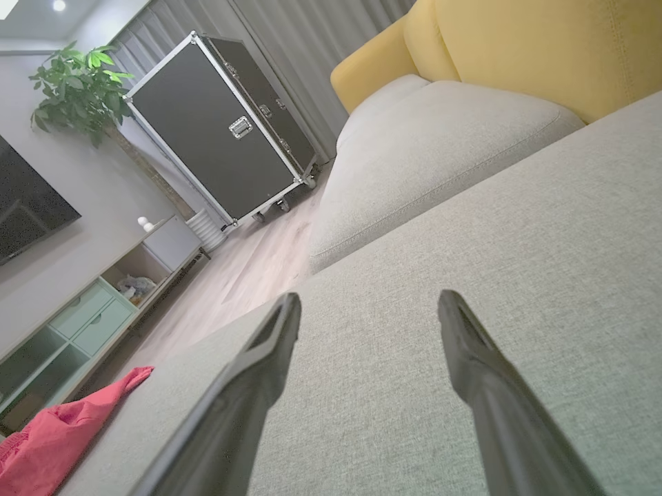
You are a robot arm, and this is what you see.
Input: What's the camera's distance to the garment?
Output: 0.44 m
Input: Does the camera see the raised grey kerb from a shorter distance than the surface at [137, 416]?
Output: There isn't a raised grey kerb in this view.
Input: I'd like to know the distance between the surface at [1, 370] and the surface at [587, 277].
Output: 2.64 m
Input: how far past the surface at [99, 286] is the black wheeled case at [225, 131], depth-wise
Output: 0.39 m
